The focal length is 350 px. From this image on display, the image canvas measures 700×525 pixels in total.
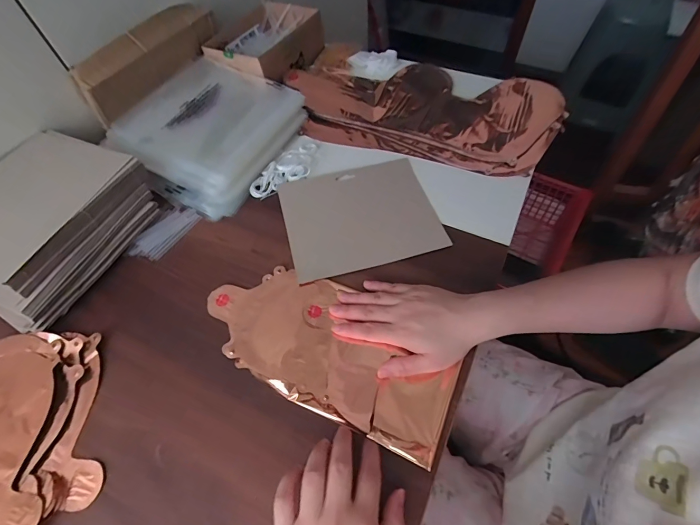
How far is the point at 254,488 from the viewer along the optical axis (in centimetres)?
30.7

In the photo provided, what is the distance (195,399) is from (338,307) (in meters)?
0.170

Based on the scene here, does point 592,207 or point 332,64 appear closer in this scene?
point 332,64

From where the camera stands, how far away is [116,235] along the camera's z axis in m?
0.433

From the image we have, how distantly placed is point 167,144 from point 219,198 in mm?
113

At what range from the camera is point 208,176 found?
1.524 feet

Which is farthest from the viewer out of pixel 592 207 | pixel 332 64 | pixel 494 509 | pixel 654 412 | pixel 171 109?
pixel 592 207

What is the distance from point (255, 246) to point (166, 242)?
0.388 feet

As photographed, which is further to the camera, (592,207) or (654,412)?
(592,207)

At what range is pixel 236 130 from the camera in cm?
50.0

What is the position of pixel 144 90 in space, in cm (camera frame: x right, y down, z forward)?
(-31.3, -26.2, 53.2)

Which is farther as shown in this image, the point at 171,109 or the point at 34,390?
the point at 171,109

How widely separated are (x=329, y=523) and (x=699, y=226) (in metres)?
0.921

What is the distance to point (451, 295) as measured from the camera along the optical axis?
36.6 cm

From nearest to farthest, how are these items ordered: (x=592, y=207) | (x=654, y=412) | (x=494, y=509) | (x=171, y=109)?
(x=654, y=412)
(x=494, y=509)
(x=171, y=109)
(x=592, y=207)

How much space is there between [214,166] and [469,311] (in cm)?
37.2

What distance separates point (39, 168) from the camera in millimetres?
439

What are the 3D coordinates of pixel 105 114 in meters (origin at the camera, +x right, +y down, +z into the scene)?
(-0.346, -0.209, 0.496)

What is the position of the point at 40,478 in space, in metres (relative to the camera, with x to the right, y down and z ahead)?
(-0.280, 0.195, 0.316)

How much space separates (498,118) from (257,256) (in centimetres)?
43.4

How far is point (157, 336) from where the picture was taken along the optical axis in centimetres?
38.8

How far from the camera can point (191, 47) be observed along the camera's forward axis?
56.0 centimetres

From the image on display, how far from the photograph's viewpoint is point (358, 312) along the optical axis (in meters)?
0.376
